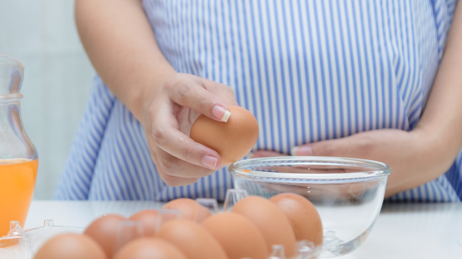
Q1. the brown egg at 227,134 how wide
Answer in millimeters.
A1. Roughly 50 mm.

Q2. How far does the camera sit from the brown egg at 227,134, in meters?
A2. Looks like 0.591 m.

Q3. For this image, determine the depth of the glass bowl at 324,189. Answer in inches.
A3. Looks like 21.0 in.

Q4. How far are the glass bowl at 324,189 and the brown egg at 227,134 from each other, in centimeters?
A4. ~10.4 cm

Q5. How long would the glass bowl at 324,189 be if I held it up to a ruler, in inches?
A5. Looks like 4.8 in.

